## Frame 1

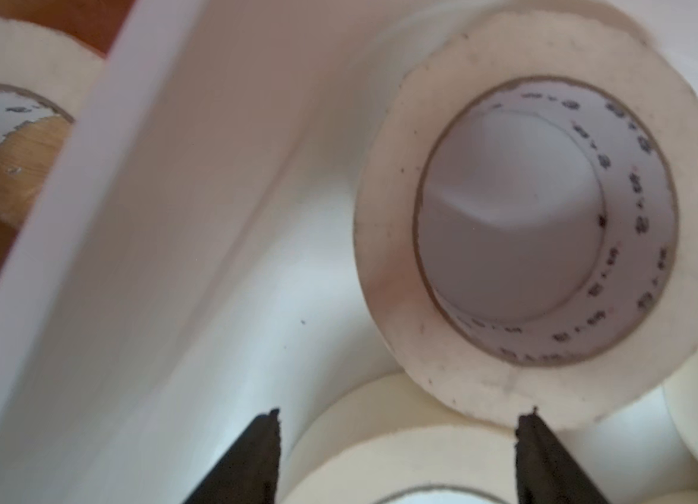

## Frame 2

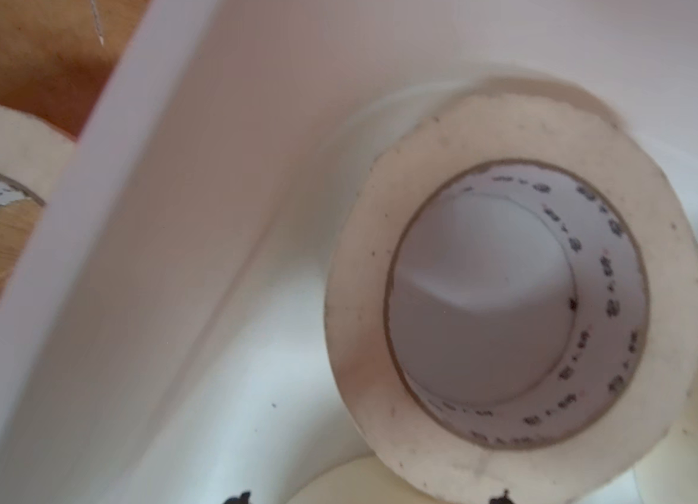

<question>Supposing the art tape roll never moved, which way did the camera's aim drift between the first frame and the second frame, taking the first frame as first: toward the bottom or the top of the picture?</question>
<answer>the top</answer>
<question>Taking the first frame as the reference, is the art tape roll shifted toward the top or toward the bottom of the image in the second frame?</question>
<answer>toward the bottom</answer>
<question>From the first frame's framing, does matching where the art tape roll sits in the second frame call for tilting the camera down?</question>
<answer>no</answer>
